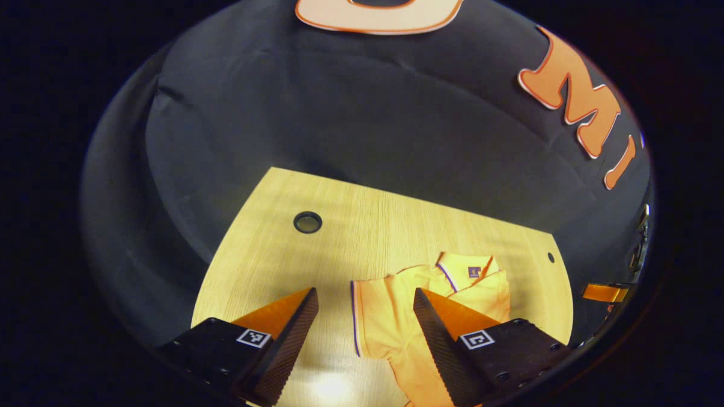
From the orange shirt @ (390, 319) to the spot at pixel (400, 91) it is 17 inches.
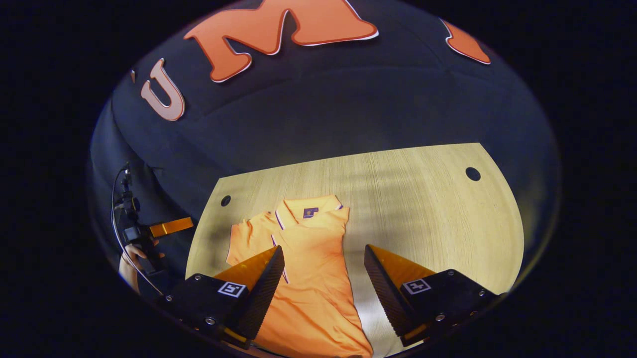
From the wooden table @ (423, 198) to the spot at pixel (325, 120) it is 13 inches.
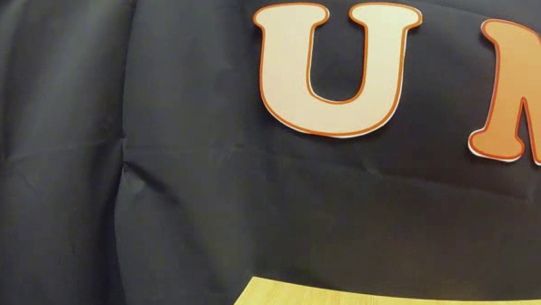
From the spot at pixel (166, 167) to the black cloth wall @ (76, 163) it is 8 inches.
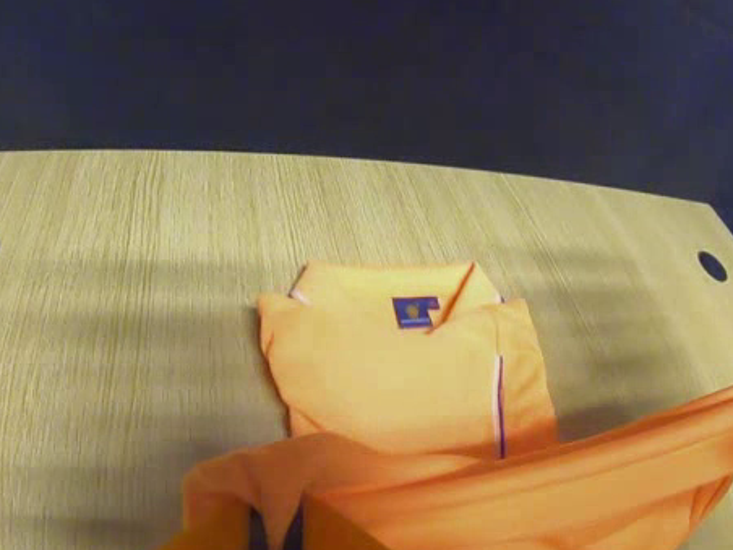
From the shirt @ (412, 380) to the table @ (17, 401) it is 11 inches.
